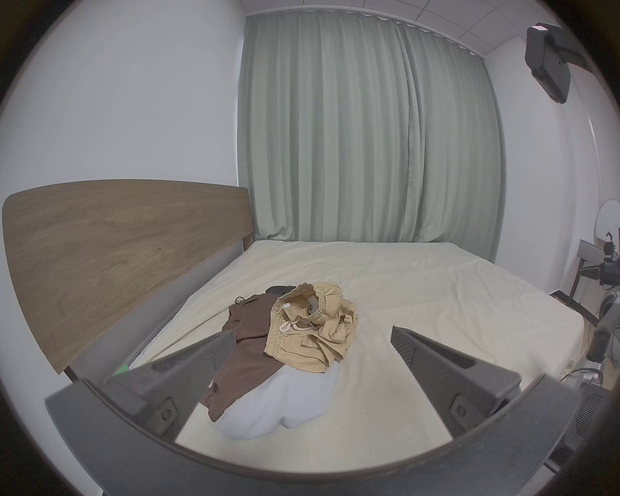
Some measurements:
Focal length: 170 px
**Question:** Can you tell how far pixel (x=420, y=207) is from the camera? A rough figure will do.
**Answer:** 1.4 m

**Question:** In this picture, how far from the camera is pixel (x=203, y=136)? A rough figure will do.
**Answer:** 0.8 m

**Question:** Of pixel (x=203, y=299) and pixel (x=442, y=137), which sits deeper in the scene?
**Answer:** pixel (x=442, y=137)

